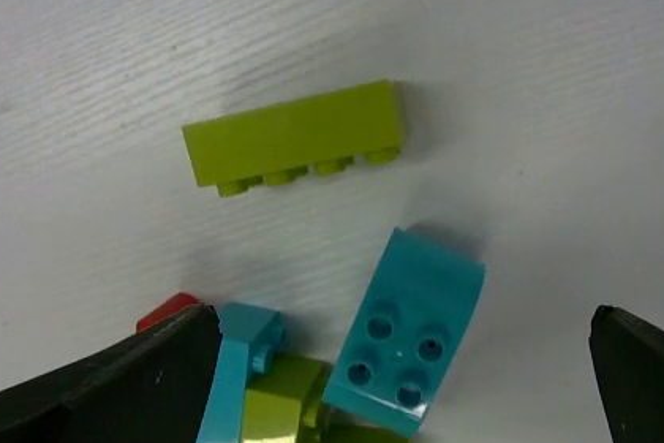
Input: Taking image rows numbered from the bottom, is the row of the cyan brick at (407, 331) minus the row of the long lime brick at (296, 136) positive or negative?
Output: Negative
Input: The gripper is over the long lime brick at (296, 136) and must go to the cyan brick at (407, 331). Which way across the image should it move, right or left?
Output: Right
Input: If the column index for the long lime brick at (296, 136) were accidentally copied from the cyan brick at (407, 331), would it be too small or too large, with columns numbered left to right?
Output: Too large
